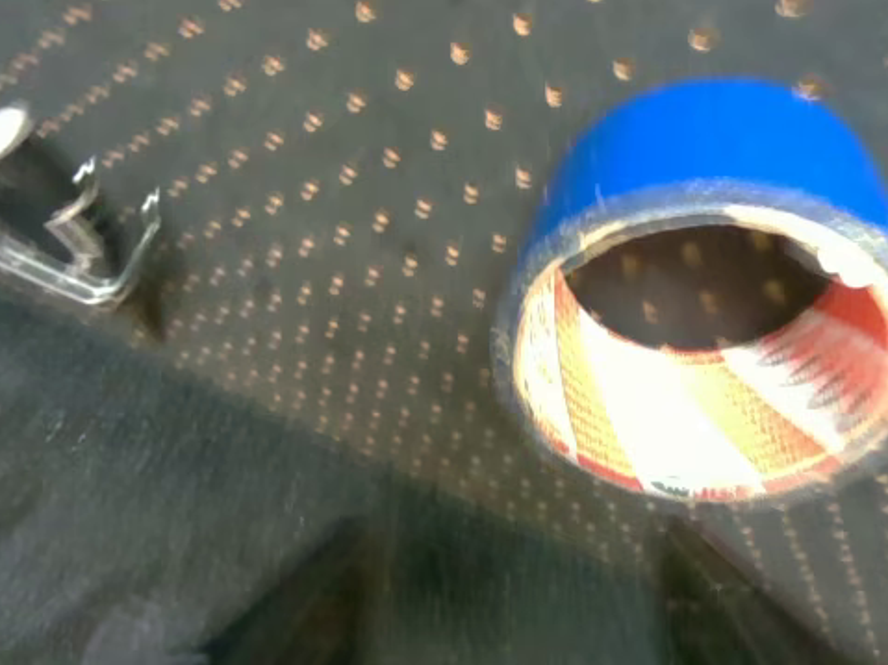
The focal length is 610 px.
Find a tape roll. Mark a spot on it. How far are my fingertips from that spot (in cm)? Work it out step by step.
Where the fingertips would meet: at (515, 523), depth ≈ 9.9 cm
Tape roll: at (746, 163), depth ≈ 11.3 cm
Ahead = object depth - fingertip depth = 11.3 - 9.9 = 1.4 cm
Right of the fingertips ≈ 4.3 cm
Down from the fingertips ≈ -6.3 cm
Straight-line distance = sqrt(ahead^2 + right^2 + down^2) = sqrt(1.4^2 + 4.3^2 + (-6.3)^2) = 7.8 cm
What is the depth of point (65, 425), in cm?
29.0
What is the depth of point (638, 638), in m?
0.299
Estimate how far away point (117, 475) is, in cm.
28.4
